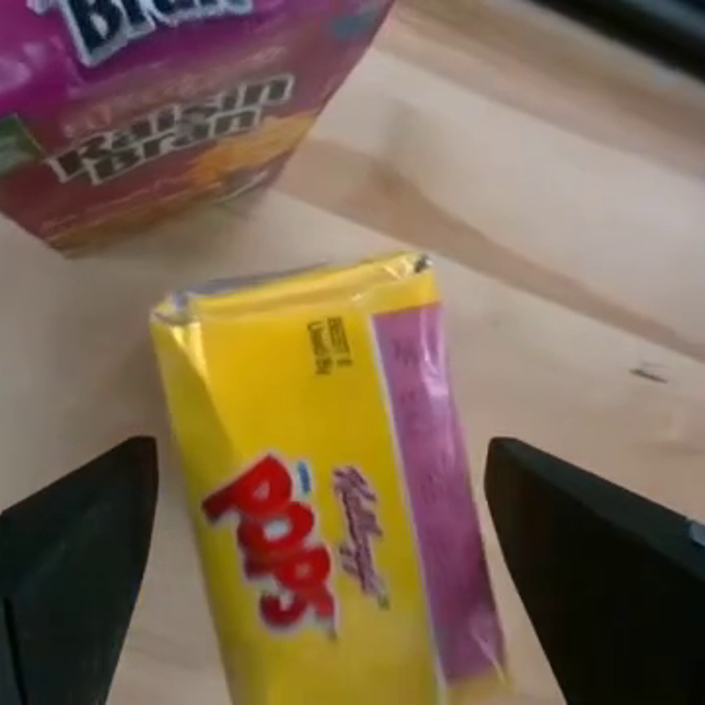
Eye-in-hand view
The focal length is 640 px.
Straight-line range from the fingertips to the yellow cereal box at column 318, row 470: 2.0 centimeters.
